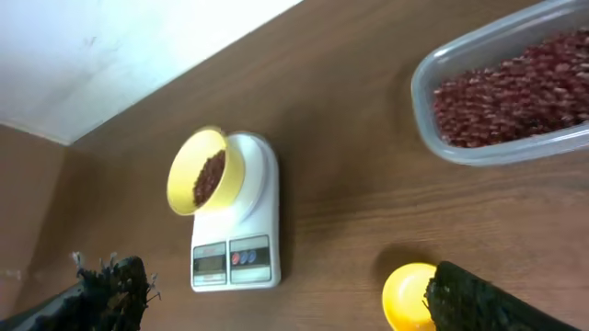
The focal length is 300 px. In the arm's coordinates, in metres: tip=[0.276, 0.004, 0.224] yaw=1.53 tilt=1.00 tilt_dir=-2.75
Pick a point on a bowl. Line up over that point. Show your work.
Bowl: at (203, 145)
Where the gripper would land: (432, 296)
Gap right in the picture ~ -0.265 m
Gap up in the picture ~ 0.203 m
Picture right, in the arm's axes = (cos(yaw), sin(yaw)) = (cos(1.53), sin(1.53)) = (0.041, 0.999)
Picture up, in the arm's axes = (-sin(yaw), cos(yaw)) = (-0.999, 0.041)
Move = gap right * picture right + gap up * picture up = -0.265 * (0.041, 0.999) + 0.203 * (-0.999, 0.041) = (-0.214, -0.256) m
New position = tip + move = (0.276, 0.004) + (-0.214, -0.256) = (0.062, -0.252) m
Length of the move = sqrt((-0.214)**2 + (-0.256)**2) = 0.334 m
Lined up before the move (within 0.02 m)? 0.334 >= 0.02, so no
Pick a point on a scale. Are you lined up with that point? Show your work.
Scale: at (234, 252)
Where the gripper would land: (432, 296)
Gap right in the picture ~ -0.233 m
Gap up in the picture ~ 0.056 m
Picture right, in the arm's axes = (cos(yaw), sin(yaw)) = (cos(1.53), sin(1.53)) = (0.041, 0.999)
Picture up, in the arm's axes = (-sin(yaw), cos(yaw)) = (-0.999, 0.041)
Move = gap right * picture right + gap up * picture up = -0.233 * (0.041, 0.999) + 0.056 * (-0.999, 0.041) = (-0.065, -0.230) m
New position = tip + move = (0.276, 0.004) + (-0.065, -0.230) = (0.211, -0.226) m
Length of the move = sqrt((-0.065)**2 + (-0.230)**2) = 0.239 m
Lined up (within 0.02 m)? 0.239 >= 0.02, so no
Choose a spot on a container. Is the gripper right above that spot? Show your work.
Container: at (493, 44)
Where the gripper would land: (432, 296)
Gap right in the picture ~ 0.098 m
Gap up in the picture ~ 0.198 m
Picture right, in the arm's axes = (cos(yaw), sin(yaw)) = (cos(1.53), sin(1.53)) = (0.041, 0.999)
Picture up, in the arm's axes = (-sin(yaw), cos(yaw)) = (-0.999, 0.041)
Move = gap right * picture right + gap up * picture up = 0.098 * (0.041, 0.999) + 0.198 * (-0.999, 0.041) = (-0.194, 0.106) m
New position = tip + move = (0.276, 0.004) + (-0.194, 0.106) = (0.082, 0.110) m
Length of the move = sqrt((-0.194)**2 + 0.106**2) = 0.221 m
Lined up (within 0.02 m)? 0.221 >= 0.02, so no
